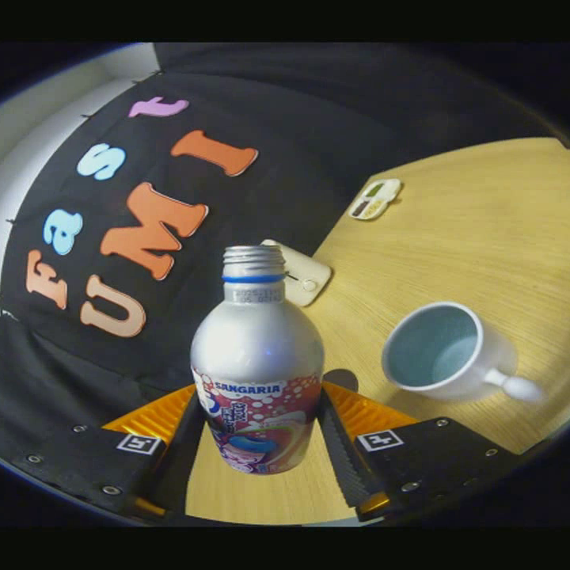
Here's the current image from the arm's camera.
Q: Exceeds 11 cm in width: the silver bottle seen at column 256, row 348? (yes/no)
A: no
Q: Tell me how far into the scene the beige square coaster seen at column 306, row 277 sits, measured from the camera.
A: 45.3 cm
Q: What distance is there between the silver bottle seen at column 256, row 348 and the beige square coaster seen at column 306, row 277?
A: 37.4 cm
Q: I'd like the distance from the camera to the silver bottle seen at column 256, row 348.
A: 9.7 cm
